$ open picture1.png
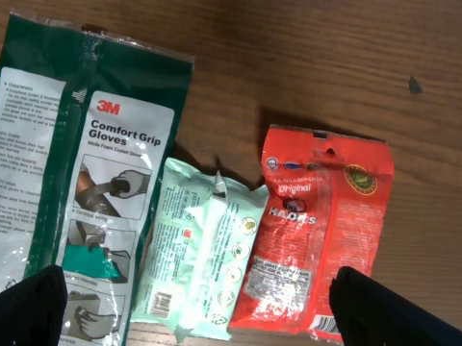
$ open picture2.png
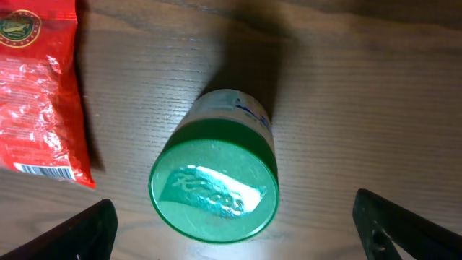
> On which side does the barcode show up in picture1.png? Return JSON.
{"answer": "left"}
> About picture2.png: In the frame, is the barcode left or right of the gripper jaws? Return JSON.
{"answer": "left"}
